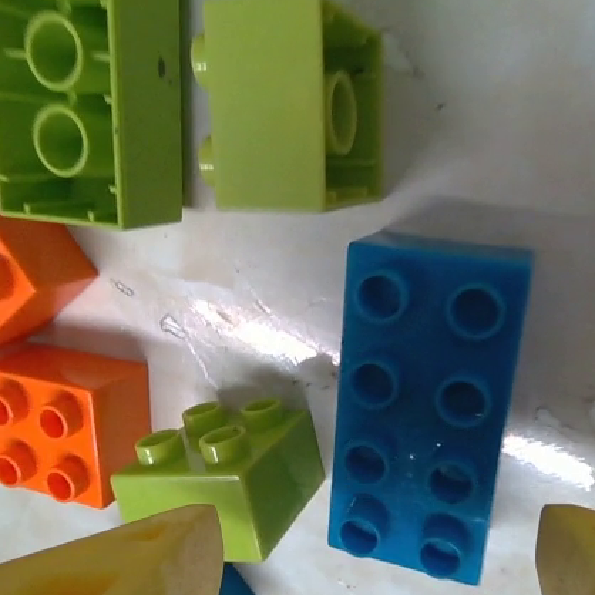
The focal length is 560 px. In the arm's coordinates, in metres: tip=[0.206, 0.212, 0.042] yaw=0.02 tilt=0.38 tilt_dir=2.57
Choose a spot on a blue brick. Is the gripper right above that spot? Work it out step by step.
Blue brick: pixel (426, 402)
Going straight down, the gripper lands at: (404, 487)
Error right in the image ~ 0.004 m
Error up in the image ~ 0.019 m
Image right, in the arm's axes = (cos(yaw), sin(yaw)) = (cos(0.02), sin(0.02)) = (1.000, 0.020)
Image up, in the arm's axes = (-sin(yaw), cos(yaw)) = (-0.020, 1.000)
Move = error right * image right + error up * image up = 0.004 * (1.000, 0.020) + 0.019 * (-0.020, 1.000) = (0.004, 0.019) m
New position = tip + move = (0.206, 0.212) + (0.004, 0.019) = (0.210, 0.231) m
Distance to move = sqrt(0.004**2 + 0.019**2) = 0.019 m
Lined up (within 0.02 m)? 0.019 < 0.02, so yes
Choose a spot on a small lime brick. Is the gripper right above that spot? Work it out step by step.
Small lime brick: pixel (222, 474)
Going straight down, the gripper lands at: (404, 487)
Error right in the image ~ -0.032 m
Error up in the image ~ 0.004 m
Image right, in the arm's axes = (cos(yaw), sin(yaw)) = (cos(0.02), sin(0.02)) = (1.000, 0.020)
Image up, in the arm's axes = (-sin(yaw), cos(yaw)) = (-0.020, 1.000)
Move = error right * image right + error up * image up = -0.032 * (1.000, 0.020) + 0.004 * (-0.020, 1.000) = (-0.032, 0.003) m
New position = tip + move = (0.206, 0.212) + (-0.032, 0.003) = (0.174, 0.215) m
Distance to move = sqrt((-0.032)**2 + 0.003**2) = 0.032 m
Lined up (within 0.02 m)? 0.032 >= 0.02, so no
